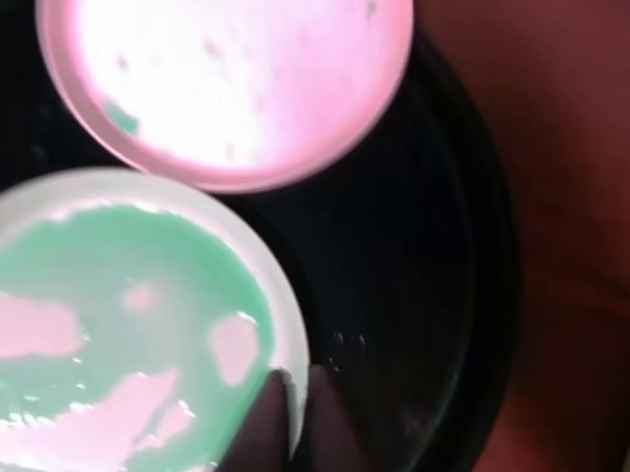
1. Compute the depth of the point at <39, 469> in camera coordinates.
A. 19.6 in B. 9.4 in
B
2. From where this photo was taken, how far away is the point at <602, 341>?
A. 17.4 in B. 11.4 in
B
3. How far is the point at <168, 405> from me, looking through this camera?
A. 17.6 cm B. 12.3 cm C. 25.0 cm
C
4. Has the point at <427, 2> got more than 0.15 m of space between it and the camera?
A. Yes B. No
A
